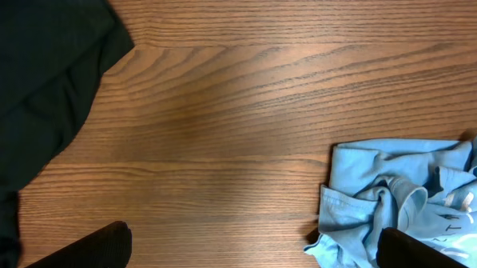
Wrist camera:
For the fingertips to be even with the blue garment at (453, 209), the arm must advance 14 centimetres.
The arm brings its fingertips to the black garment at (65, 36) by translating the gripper 18 centimetres to the left, 6 centimetres up and 19 centimetres forward.
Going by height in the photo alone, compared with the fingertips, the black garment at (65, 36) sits higher.
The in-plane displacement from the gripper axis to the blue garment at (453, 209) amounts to 20 centimetres to the right and 10 centimetres down.
